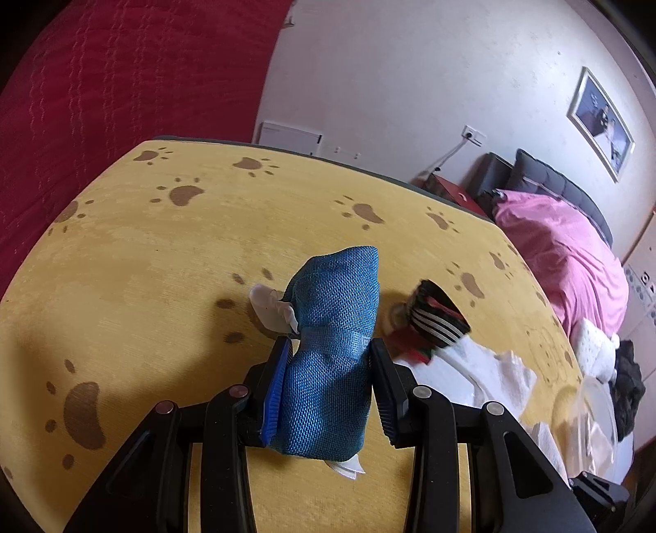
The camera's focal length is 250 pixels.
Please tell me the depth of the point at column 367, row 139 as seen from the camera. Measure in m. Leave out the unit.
1.452

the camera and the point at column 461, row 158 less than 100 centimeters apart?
no

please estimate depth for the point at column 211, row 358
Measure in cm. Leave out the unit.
13.9

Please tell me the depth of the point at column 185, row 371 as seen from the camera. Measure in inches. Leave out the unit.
5.0

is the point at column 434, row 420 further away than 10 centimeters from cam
no

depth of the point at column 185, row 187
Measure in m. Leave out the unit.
0.244

